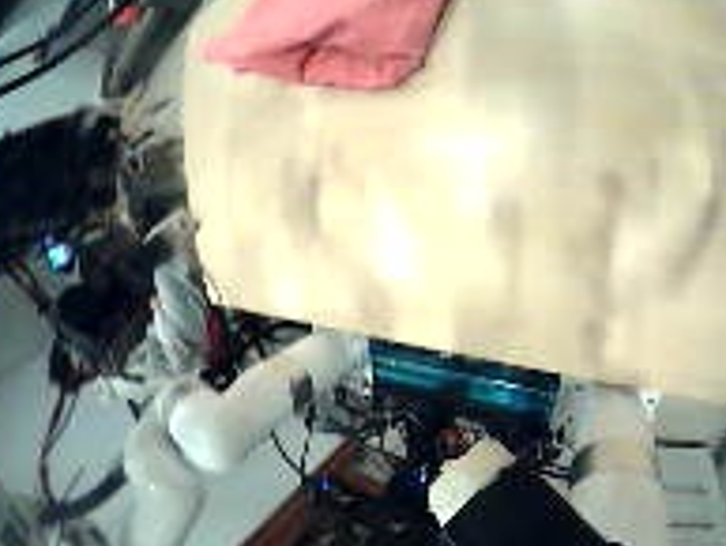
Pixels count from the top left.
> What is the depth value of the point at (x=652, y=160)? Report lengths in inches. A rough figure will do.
7
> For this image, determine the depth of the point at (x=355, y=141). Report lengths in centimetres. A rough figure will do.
36
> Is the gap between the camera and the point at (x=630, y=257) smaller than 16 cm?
no
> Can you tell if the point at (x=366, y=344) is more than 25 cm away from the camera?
yes
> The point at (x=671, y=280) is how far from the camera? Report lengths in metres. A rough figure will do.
0.17
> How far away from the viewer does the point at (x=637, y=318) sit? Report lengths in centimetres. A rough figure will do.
20
